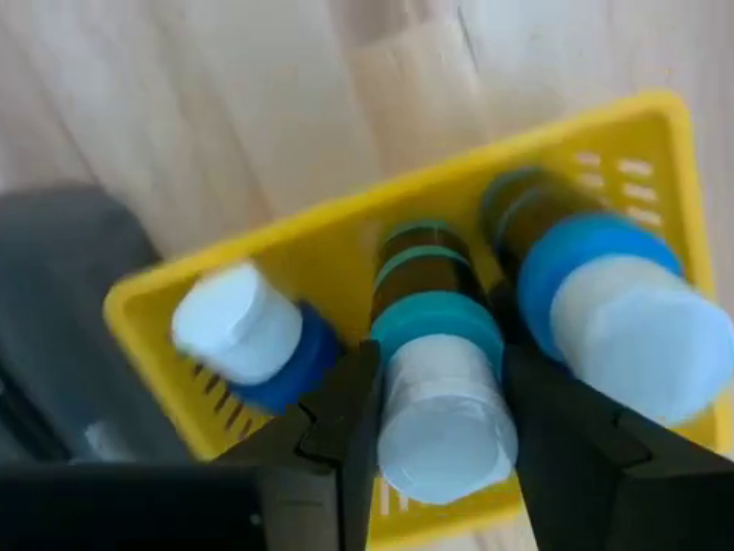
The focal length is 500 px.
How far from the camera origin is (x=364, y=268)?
0.610 feet

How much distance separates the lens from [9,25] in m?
0.166

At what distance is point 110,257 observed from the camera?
19.1 centimetres

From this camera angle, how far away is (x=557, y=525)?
73mm

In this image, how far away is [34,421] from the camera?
0.727 ft

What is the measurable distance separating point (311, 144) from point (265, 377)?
83 mm

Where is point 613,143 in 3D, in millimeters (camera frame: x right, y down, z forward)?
(70, -37, 136)

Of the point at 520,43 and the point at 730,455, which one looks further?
the point at 730,455

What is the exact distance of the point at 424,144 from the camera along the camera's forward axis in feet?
0.560

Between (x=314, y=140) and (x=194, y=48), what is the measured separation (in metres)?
0.047

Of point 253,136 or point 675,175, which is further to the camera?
point 253,136

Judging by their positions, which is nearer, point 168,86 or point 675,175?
point 675,175

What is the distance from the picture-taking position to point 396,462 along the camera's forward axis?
0.300ft

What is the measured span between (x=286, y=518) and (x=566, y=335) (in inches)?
2.59

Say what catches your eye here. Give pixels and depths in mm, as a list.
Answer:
- crowded yellow tray (641,129): 120 mm

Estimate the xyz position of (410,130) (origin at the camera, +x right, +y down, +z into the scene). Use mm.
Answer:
(15, -49, 169)

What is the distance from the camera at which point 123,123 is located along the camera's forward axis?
6.89 inches

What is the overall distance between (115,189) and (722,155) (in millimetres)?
215
